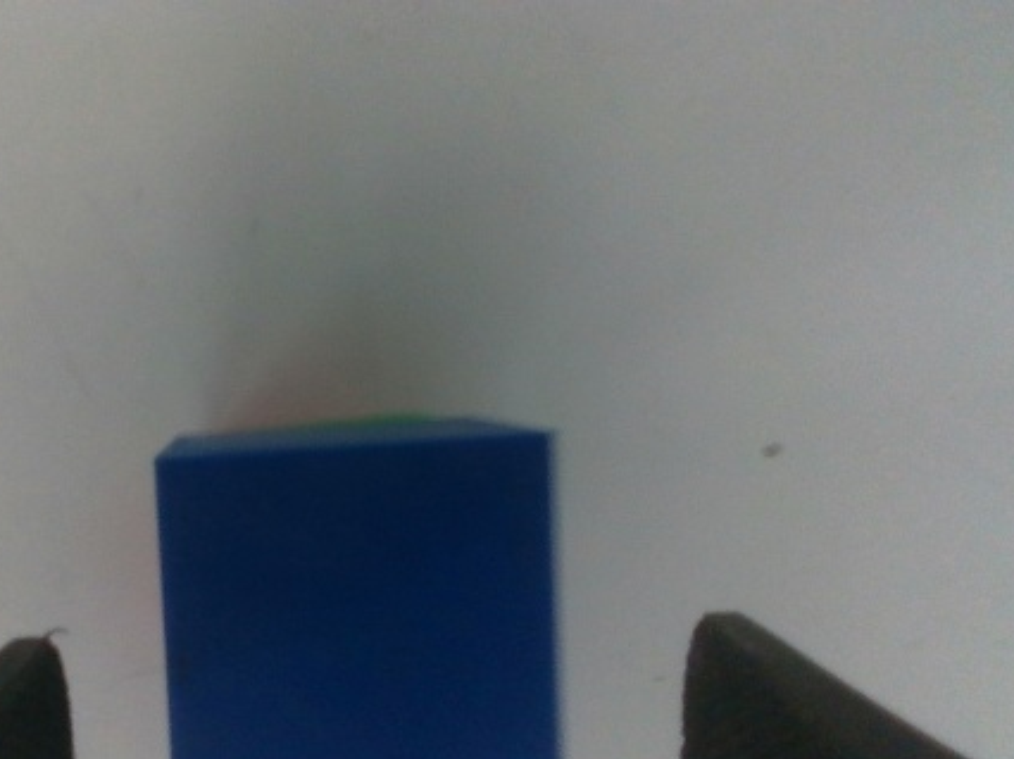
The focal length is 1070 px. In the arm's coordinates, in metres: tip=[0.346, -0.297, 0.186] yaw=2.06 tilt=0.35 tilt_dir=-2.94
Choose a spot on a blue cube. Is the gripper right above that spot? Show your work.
Blue cube: pixel (358, 531)
Where the gripper would land: (360, 628)
Offset right in the image ≈ 0.000 m
Offset up in the image ≈ 0.013 m
Image right, in the arm's axes = (cos(yaw), sin(yaw)) = (cos(2.06), sin(2.06)) = (-0.470, 0.883)
Image up, in the arm's axes = (-sin(yaw), cos(yaw)) = (-0.883, -0.470)
Move = offset right × image right + offset up × image up = 0.000 × (-0.470, 0.883) + 0.013 × (-0.883, -0.470) = (-0.011, -0.006) m
Goal = tip + move = (0.346, -0.297) + (-0.011, -0.006) = (0.335, -0.303) m
Distance to move = √((-0.011)² + (-0.006)²) = 0.013 m
Lined up (within 0.02 m)? 0.013 < 0.02, so yes
